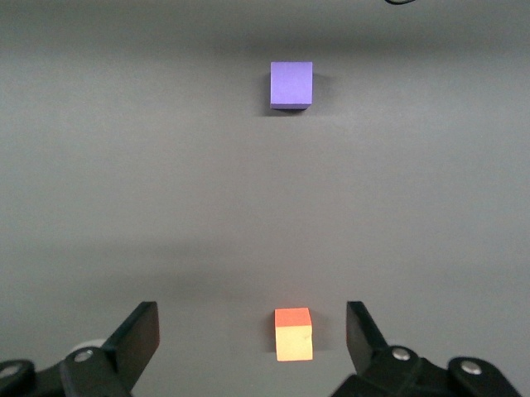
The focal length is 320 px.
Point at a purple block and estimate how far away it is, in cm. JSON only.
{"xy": [291, 78], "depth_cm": 47.3}
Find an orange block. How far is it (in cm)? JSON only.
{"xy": [293, 326], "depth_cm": 53.0}
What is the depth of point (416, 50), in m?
0.515
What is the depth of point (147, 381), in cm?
60.8
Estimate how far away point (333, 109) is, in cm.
53.0
